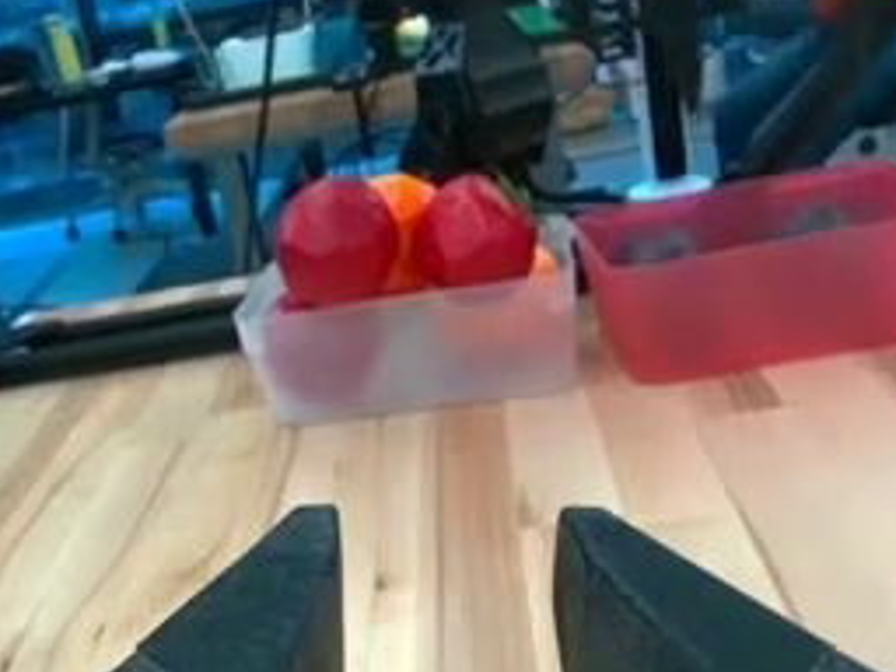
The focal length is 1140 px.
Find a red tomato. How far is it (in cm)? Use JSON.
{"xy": [337, 229], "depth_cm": 58.0}
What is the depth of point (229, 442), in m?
0.625
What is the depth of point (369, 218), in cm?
58.4
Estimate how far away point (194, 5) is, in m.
3.689
